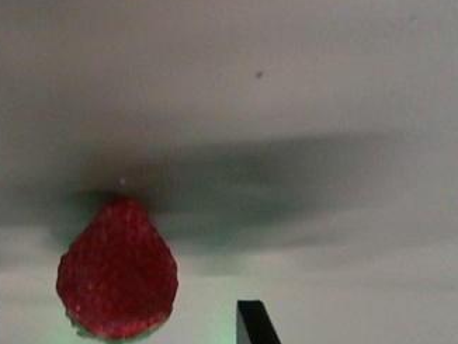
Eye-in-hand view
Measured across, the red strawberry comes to 3cm.
